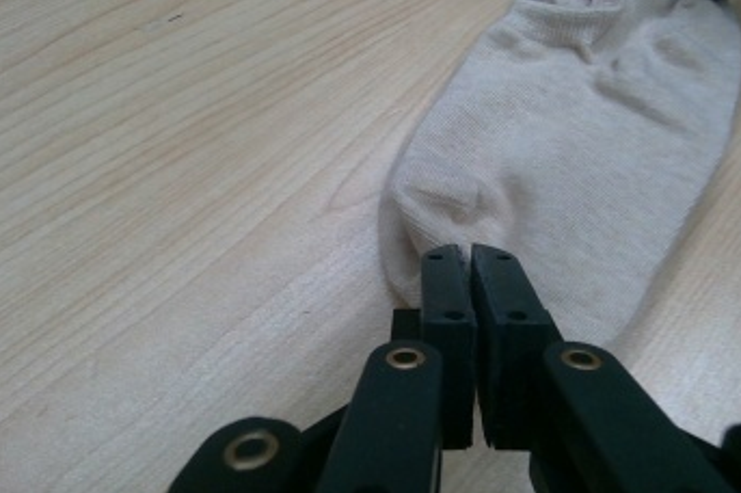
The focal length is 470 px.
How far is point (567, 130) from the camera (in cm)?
15.3
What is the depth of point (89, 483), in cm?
10.6
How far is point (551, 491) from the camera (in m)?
0.067
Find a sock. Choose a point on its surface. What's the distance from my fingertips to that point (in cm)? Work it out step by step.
Where the fingertips would meet: pixel (461, 284), depth: about 11.2 cm
Sock: pixel (558, 163), depth: about 14.1 cm
Ahead = object depth - fingertip depth = 14.1 - 11.2 = 2.9 cm
Right of the fingertips: about 3.2 cm
Down from the fingertips: about -3.5 cm
Total distance = sqrt(ahead^2 + right^2 + down^2) = sqrt(2.9^2 + 3.2^2 + (-3.5)^2) = 5.6 cm
